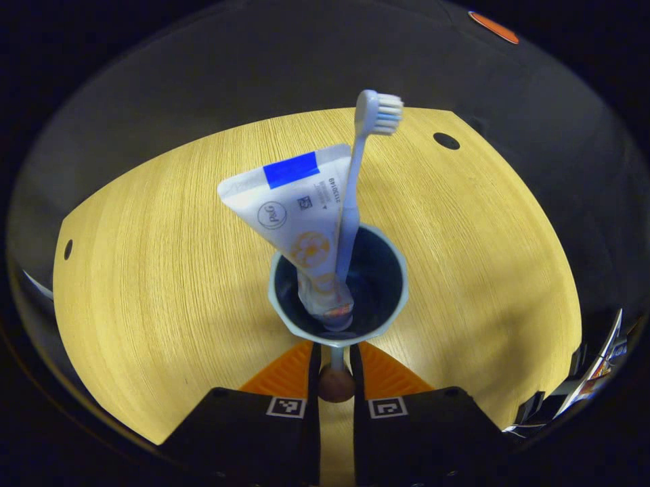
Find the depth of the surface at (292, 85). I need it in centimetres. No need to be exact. approx. 27 cm
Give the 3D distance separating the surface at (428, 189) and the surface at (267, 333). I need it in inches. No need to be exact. approx. 12 in
